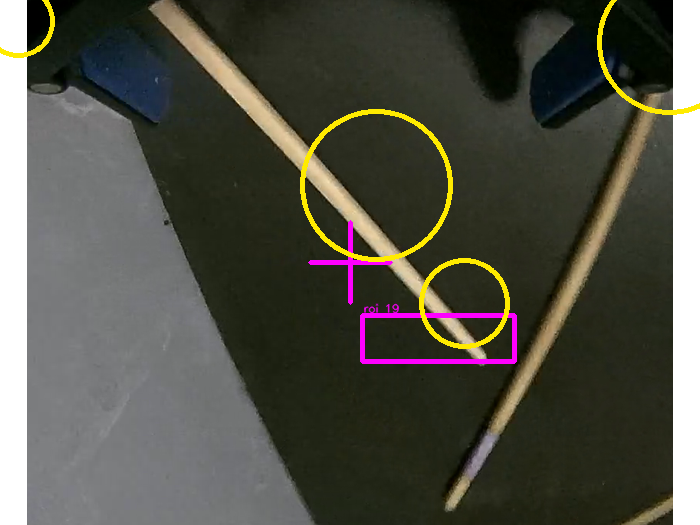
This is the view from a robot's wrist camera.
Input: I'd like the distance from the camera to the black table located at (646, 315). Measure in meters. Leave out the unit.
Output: 0.214
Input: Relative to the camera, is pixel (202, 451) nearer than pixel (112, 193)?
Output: No.
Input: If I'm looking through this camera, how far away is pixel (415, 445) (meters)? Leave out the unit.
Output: 0.274
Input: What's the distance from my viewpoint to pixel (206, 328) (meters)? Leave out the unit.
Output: 0.241
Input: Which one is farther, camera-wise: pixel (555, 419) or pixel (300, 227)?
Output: pixel (555, 419)
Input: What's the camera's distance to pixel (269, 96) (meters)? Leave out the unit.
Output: 0.181
